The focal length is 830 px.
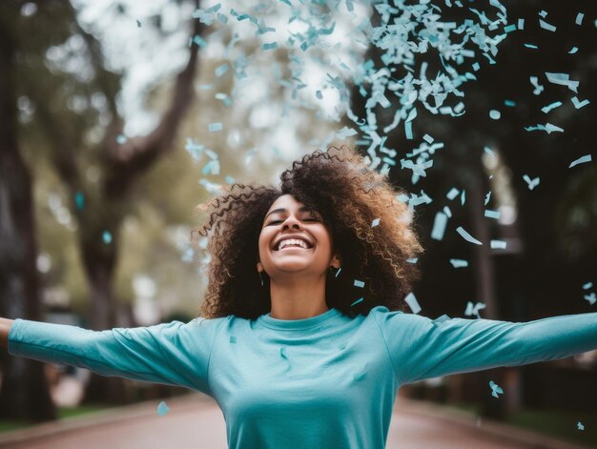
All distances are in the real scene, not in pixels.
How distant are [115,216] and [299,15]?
13067 millimetres

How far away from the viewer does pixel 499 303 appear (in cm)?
2142

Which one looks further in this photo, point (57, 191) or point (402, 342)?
point (57, 191)

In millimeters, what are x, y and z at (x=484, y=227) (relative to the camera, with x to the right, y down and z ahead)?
(3368, 52, 15039)

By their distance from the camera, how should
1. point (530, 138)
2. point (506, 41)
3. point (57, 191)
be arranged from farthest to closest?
point (57, 191) → point (530, 138) → point (506, 41)

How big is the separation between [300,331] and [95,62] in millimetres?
11750

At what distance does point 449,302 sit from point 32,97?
40.1 feet

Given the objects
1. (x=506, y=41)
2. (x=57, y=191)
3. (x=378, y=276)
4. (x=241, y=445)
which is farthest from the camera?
(x=57, y=191)

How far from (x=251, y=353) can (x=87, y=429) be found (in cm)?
1282

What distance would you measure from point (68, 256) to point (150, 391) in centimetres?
987

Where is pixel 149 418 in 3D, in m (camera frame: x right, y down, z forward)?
(-3.20, 4.15, 17.83)

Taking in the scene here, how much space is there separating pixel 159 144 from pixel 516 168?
6.90 metres

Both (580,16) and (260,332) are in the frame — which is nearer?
(260,332)

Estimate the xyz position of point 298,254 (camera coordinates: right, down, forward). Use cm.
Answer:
(0, 10, 269)

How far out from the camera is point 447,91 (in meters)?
3.12

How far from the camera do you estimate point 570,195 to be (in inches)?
385

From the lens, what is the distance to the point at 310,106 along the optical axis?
3.91 metres

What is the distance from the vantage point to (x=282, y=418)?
230 centimetres

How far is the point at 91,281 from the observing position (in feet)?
61.5

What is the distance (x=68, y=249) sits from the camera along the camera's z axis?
28.8 meters

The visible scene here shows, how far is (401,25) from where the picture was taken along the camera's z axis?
315 cm

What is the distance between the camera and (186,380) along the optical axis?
8.54 ft

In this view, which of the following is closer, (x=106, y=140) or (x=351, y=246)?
(x=351, y=246)
